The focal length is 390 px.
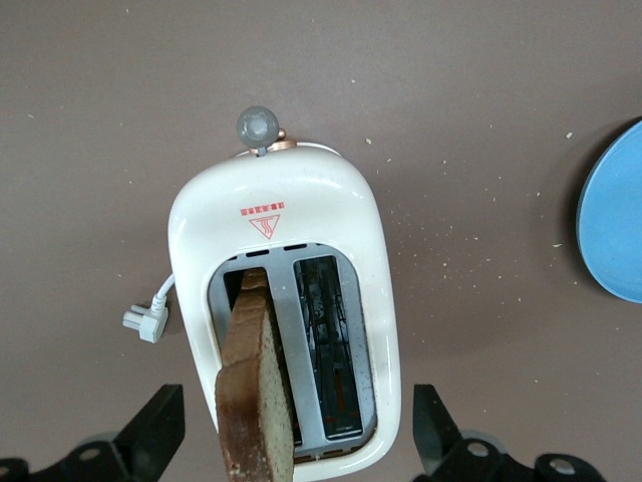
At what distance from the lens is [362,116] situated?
14.18 inches

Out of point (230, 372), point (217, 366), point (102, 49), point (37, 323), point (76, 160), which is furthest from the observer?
point (37, 323)

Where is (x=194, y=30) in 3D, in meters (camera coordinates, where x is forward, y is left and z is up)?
(0.334, 0.113, 0.186)

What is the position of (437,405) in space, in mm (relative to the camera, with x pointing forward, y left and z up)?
(131, -38, -54)

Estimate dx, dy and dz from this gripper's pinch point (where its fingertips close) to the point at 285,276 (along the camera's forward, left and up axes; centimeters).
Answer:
(6.5, 1.3, 4.4)

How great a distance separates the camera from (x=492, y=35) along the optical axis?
34.8 cm

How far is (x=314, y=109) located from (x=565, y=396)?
43.2 centimetres

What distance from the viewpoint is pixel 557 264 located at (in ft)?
1.344

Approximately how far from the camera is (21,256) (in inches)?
14.78

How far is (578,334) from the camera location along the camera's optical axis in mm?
434

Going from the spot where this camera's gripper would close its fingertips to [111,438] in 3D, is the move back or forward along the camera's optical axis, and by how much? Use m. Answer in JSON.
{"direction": "back", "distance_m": 0.048}

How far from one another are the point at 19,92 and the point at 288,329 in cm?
32.3

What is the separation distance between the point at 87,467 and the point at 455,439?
0.100 m

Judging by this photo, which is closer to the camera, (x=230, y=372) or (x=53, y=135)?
(x=230, y=372)

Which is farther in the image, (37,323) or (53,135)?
(37,323)

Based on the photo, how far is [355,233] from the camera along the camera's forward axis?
0.723 feet

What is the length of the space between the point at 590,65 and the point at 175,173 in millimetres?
401

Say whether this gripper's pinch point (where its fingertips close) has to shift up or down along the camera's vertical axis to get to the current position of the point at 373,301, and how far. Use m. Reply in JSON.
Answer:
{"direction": "up", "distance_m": 0.029}

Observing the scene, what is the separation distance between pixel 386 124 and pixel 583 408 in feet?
1.343

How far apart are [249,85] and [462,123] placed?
0.661 feet

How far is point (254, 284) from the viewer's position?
0.248m

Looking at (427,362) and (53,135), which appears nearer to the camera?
(53,135)

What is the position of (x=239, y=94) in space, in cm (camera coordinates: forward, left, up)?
(34.9, 7.7, 13.6)

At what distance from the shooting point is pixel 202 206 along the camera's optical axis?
0.697 feet

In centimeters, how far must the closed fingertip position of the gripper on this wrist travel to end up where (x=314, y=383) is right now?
8.9

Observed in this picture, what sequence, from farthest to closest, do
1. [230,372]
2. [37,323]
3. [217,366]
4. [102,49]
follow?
[37,323] → [102,49] → [217,366] → [230,372]

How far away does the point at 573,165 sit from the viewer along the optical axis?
1.255ft
